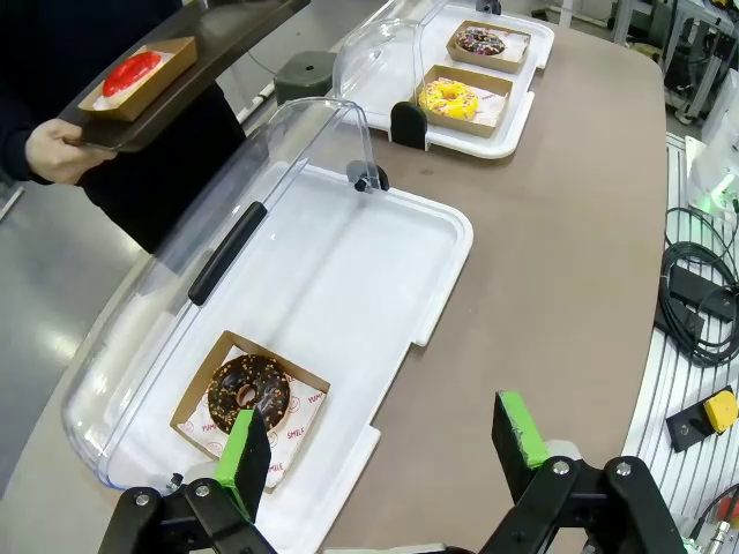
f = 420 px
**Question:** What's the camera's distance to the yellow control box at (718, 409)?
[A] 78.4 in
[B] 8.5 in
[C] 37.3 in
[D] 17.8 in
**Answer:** [D]

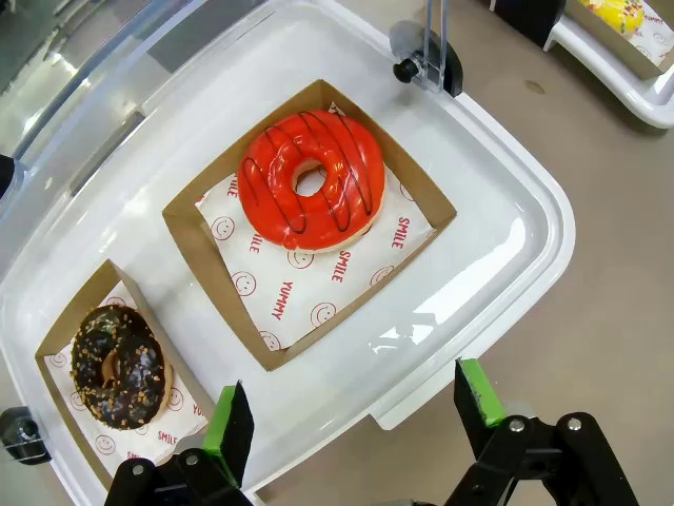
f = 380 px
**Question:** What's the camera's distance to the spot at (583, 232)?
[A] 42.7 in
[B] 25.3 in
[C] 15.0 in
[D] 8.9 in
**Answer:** [D]

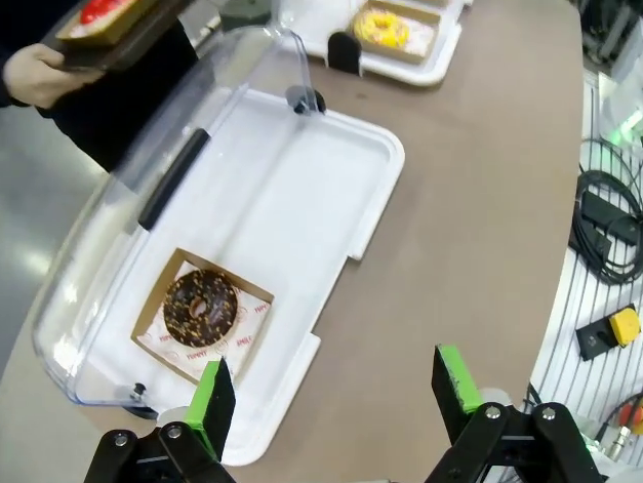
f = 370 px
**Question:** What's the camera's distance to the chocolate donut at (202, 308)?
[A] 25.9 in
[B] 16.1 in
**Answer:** [B]

